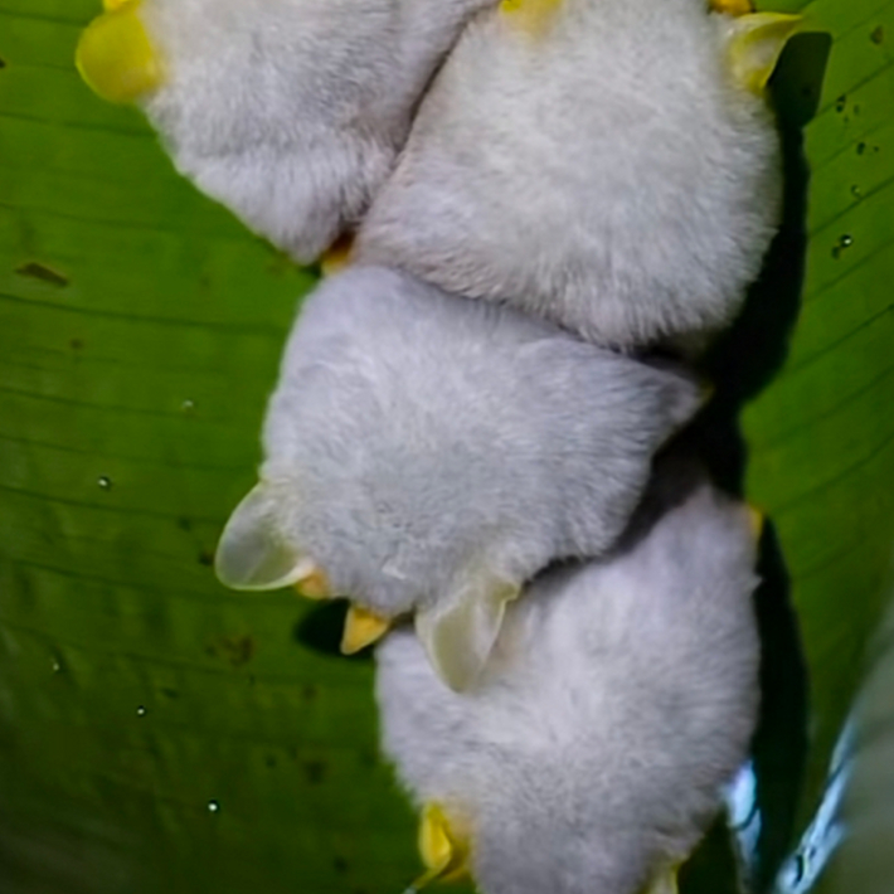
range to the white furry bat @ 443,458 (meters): 0.22
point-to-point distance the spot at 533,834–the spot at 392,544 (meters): 0.03
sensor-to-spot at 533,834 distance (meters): 0.23
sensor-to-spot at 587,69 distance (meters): 0.22
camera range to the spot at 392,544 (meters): 0.22
